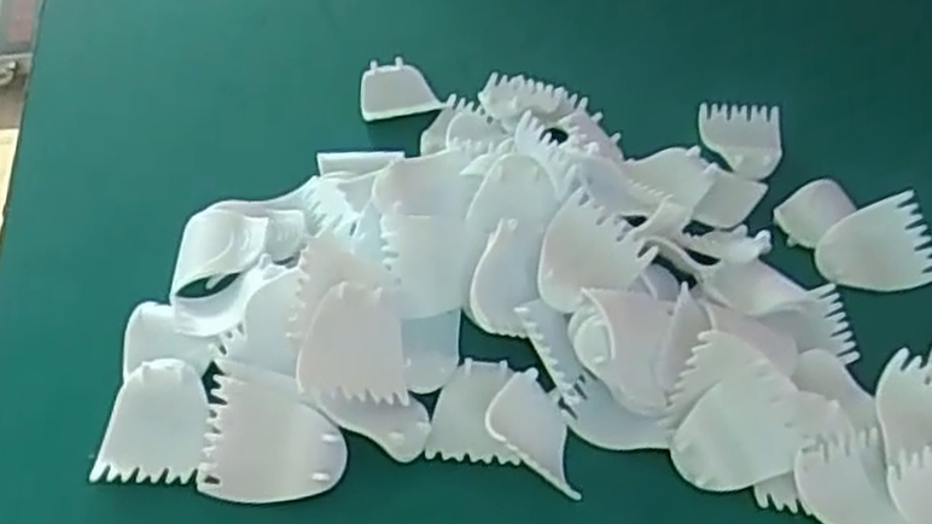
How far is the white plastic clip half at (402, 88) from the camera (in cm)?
48.5
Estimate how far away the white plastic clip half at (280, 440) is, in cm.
32.8
